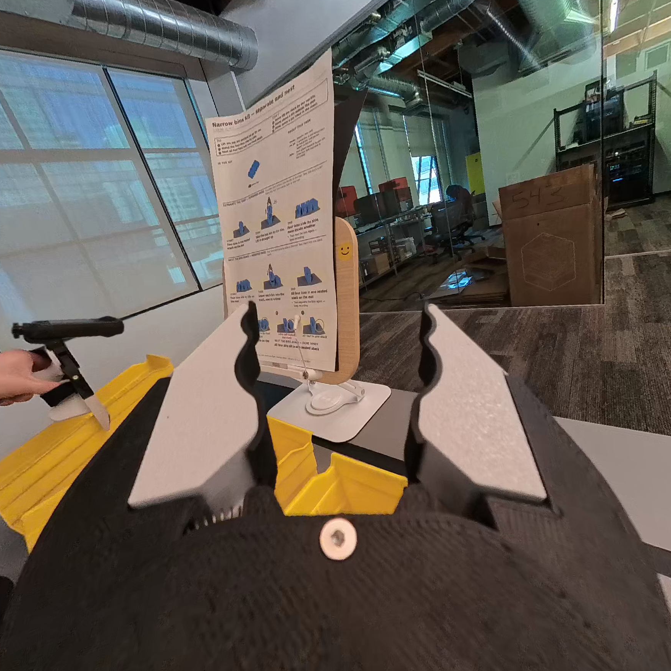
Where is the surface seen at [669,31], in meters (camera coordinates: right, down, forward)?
(3.696, -3.358, 3.162)

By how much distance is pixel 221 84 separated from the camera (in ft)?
10.076

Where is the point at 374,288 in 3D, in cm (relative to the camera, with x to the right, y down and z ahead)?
(59.8, -69.2, 447.8)

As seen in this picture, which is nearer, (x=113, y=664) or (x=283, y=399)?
(x=113, y=664)

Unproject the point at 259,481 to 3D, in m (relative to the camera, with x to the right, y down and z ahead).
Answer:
(-0.018, 0.035, 0.077)

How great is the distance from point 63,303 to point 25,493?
2.719 metres

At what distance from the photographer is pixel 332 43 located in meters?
2.420

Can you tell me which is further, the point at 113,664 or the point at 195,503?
the point at 195,503

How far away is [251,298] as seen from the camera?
556 millimetres

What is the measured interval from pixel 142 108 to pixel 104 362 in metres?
2.355

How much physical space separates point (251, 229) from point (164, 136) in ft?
11.132

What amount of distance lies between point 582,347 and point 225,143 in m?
2.070

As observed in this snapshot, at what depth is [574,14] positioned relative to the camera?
12.946ft

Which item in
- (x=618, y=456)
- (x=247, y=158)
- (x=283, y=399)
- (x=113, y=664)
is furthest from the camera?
(x=283, y=399)

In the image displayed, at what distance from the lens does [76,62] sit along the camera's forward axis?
98.53 inches

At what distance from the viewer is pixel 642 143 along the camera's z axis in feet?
13.654

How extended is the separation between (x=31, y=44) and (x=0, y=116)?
607 millimetres

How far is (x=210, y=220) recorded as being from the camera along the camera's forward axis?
335.6cm

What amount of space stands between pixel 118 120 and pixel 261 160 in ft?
10.768

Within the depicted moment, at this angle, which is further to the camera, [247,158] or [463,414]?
[247,158]

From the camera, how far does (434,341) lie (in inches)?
4.02

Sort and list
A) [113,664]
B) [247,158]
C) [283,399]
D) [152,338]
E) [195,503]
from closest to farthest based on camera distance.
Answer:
[113,664]
[195,503]
[247,158]
[283,399]
[152,338]

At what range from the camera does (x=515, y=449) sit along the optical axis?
2.69 inches
